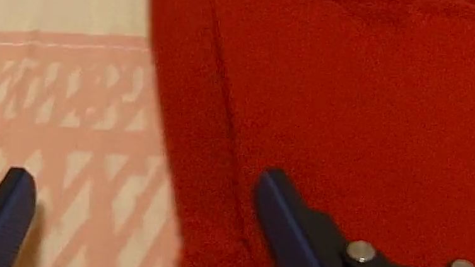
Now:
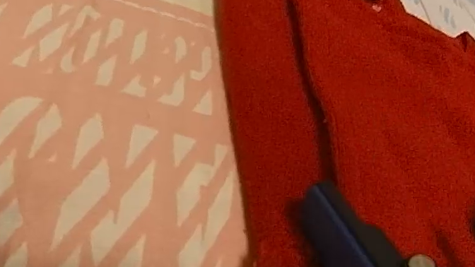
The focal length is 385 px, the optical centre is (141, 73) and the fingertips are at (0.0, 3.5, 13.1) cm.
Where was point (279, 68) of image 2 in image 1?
[205, 72]
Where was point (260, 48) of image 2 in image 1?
[186, 57]
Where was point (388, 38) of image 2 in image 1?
[336, 8]
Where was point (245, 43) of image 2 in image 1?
[171, 55]
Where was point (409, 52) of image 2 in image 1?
[363, 16]
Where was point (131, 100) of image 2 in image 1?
[67, 131]
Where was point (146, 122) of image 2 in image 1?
[81, 147]
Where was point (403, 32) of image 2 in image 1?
out of view
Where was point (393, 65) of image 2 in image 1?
[343, 35]
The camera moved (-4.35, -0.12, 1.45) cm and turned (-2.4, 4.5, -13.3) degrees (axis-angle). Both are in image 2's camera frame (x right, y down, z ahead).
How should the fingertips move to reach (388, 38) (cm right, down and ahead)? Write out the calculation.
Match in image 1: (336, 8)
Lens distortion: too large to triangulate
Depth by eye ≈ 20.5 cm
Right of the camera ≈ 15.5 cm
Down from the camera ≈ -2.2 cm
Offset = (right, down, depth) - fingertips = (15.5, -2.2, 20.5) - (0.0, 3.5, 13.1) = (15.5, -5.7, 7.4) cm
Is that point where the fingertips would close? no
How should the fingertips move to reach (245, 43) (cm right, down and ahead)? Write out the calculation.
Match in image 1: (171, 55)
Lens distortion: small
With the camera's turn undone = (171, 55) rotated by (2.4, -4.5, 13.3) degrees = (146, 43)
Parallax in x = 146 - 245 = -99 px
Pixels from centre = 146 - 141 = 5 px
Depth = (focal length * move right - pixels from centre * move ahead) / parallax = (385 * (-4.35) - 5 * 1.45) / (-99) = (-1674.75 - 7.25) / (-99) = -1682 / (-99) = 17.0 cm
Right of the camera = (x - centre x) * depth / focal length = (245 - 141) * 17.0 / 385 = 4.6 cm
Down from the camera = (y - centre y) * depth / focal length = (43 - 73) * 17.0 / 385 = -1.3 cm
Offset = (right, down, depth) - fingertips = (4.6, -1.3, 17.0) - (0.0, 3.5, 13.1) = (4.6, -4.8, 3.9) cm
Is that point where the fingertips would close? no
